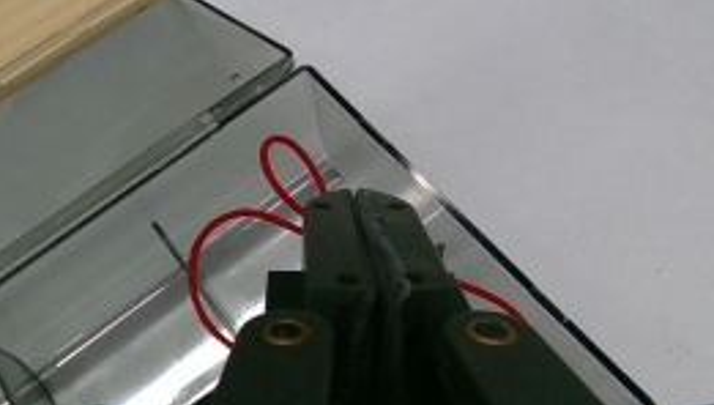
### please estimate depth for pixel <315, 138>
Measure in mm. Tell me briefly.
Pixel <315, 138> sits 195 mm from the camera.

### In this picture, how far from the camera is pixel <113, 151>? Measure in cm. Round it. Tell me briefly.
The distance between the lens and pixel <113, 151> is 18 cm.

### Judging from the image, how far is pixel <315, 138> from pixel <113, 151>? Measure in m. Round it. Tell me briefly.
A string stretched from pixel <315, 138> to pixel <113, 151> would measure 0.06 m.

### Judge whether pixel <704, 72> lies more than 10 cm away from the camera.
Yes

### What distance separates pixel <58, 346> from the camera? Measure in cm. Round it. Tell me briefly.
The estimated depth of pixel <58, 346> from the camera is 17 cm.

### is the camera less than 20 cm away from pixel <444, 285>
Yes

